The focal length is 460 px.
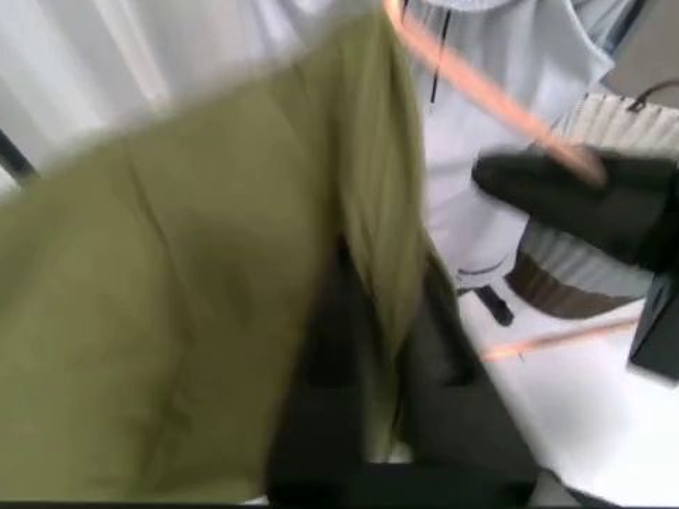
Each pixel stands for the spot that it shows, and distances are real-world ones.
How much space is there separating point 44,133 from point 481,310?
122.9 cm

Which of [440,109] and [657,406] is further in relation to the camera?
[657,406]

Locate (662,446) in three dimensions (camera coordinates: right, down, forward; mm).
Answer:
(759, 450, 1070)

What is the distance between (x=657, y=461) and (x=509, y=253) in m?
0.649

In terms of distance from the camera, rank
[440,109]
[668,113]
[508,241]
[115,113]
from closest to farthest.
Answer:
1. [440,109]
2. [508,241]
3. [668,113]
4. [115,113]

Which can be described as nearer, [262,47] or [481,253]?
[262,47]

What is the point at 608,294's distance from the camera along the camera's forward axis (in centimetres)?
108.0

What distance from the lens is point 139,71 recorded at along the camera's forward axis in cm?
110.9

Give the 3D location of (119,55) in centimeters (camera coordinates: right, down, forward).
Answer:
(-51.5, -46.7, 105.9)

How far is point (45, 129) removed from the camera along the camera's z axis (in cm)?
112.6

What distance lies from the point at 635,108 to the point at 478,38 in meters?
0.713

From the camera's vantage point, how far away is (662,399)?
1.125 m

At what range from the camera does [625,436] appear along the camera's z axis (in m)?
1.085

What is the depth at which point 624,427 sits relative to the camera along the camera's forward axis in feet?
3.590

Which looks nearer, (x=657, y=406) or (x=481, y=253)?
(x=481, y=253)

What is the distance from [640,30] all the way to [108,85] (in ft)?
5.388

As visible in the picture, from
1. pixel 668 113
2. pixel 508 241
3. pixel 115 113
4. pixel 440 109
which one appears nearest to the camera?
pixel 440 109

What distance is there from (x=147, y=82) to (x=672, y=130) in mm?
1230

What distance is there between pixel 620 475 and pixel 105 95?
4.996 ft

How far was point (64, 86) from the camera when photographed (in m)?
1.061

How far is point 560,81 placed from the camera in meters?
0.473

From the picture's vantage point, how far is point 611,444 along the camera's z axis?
3.533ft

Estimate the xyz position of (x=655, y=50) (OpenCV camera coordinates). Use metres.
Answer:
(1.029, -0.666, 1.487)
